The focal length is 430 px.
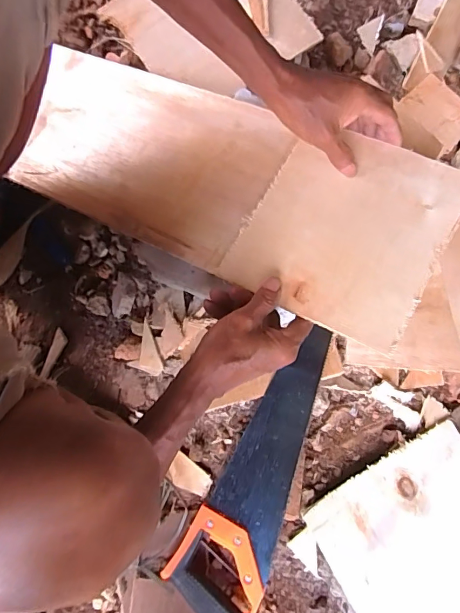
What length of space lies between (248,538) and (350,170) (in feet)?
1.436

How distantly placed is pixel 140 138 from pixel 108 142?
0.044 metres

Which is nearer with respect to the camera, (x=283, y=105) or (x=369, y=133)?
(x=283, y=105)

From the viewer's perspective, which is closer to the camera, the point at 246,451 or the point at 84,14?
the point at 246,451

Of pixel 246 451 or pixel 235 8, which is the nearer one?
pixel 235 8

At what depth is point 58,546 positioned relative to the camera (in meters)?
0.201

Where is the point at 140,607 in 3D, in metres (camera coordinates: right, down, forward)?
(-0.105, 0.365, 0.543)

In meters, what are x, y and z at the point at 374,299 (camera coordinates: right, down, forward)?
(0.138, -0.007, 0.396)

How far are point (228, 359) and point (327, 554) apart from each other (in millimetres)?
296

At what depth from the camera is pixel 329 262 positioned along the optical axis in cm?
42.0

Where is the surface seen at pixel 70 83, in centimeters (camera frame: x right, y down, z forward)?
(-22.0, -31.4, 62.8)

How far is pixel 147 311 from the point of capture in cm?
60.5

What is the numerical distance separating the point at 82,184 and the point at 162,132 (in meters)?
0.119

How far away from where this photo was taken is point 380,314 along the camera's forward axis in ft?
1.280

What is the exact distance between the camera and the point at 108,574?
214 millimetres

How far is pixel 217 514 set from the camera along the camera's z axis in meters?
0.532

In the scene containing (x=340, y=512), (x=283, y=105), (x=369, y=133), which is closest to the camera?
(x=283, y=105)

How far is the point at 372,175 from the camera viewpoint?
44.1 centimetres

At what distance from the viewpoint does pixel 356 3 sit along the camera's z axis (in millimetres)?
630

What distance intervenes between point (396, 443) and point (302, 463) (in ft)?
0.391

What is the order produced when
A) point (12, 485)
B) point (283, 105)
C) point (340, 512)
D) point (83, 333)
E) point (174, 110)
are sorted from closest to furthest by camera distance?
point (12, 485) → point (283, 105) → point (340, 512) → point (174, 110) → point (83, 333)

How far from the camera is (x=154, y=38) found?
2.024 feet

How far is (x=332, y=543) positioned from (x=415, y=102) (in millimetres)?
605
